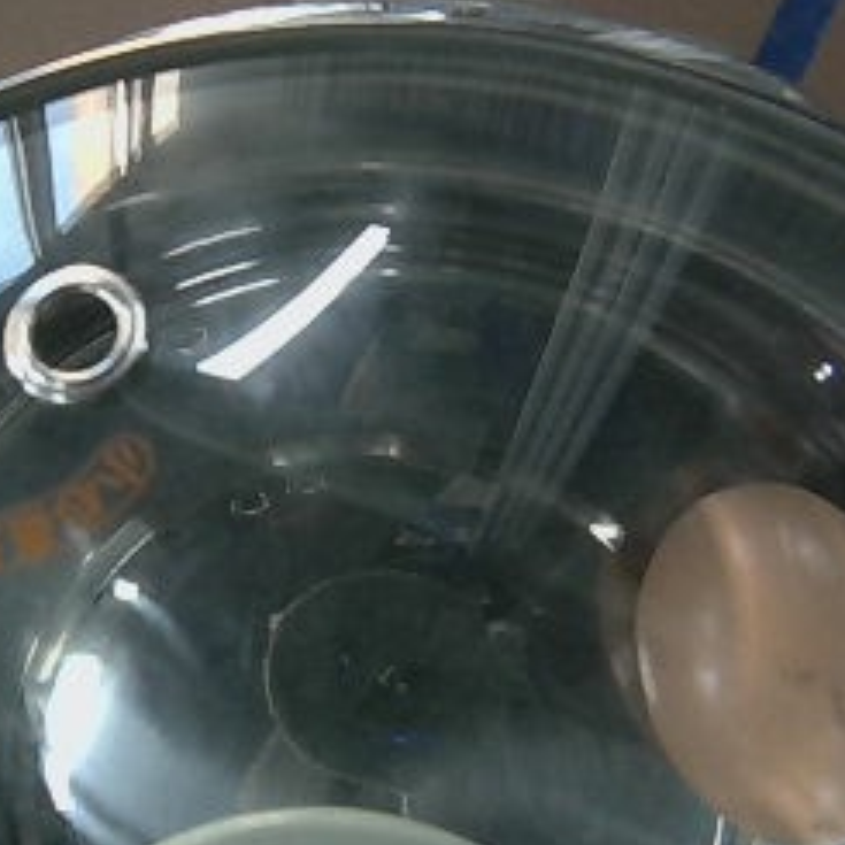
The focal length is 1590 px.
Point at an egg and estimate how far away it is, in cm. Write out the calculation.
Position in the image: (777, 632)
Edge pixels: (781, 484), (781, 843)
Apparent span = 843 - 484 = 359 px
True span ≈ 5.8 cm
Distance from the camera = focal length * true span / apparent span = 1590 * 5.8 / 359 = 25.7 cm
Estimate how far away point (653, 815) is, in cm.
27.0
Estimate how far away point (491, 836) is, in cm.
28.1
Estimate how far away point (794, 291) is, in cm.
21.0
